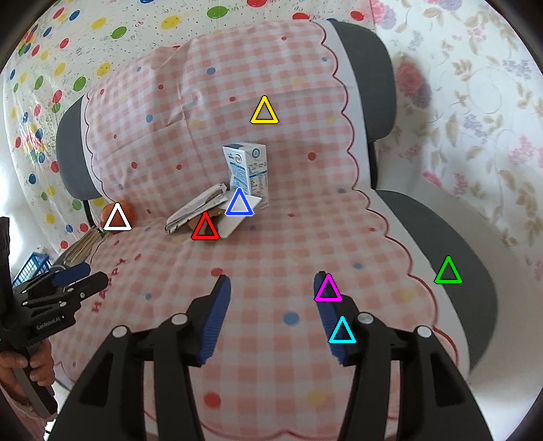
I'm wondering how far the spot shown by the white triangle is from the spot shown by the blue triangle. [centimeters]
28.6 centimeters
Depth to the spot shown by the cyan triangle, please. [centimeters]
7.2 centimeters
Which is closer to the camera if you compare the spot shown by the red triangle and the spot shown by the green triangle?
The spot shown by the green triangle
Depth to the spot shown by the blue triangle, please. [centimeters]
31.1 centimeters
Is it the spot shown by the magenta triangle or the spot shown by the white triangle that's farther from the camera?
The spot shown by the white triangle
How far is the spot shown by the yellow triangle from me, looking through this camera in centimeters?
30.6 centimeters
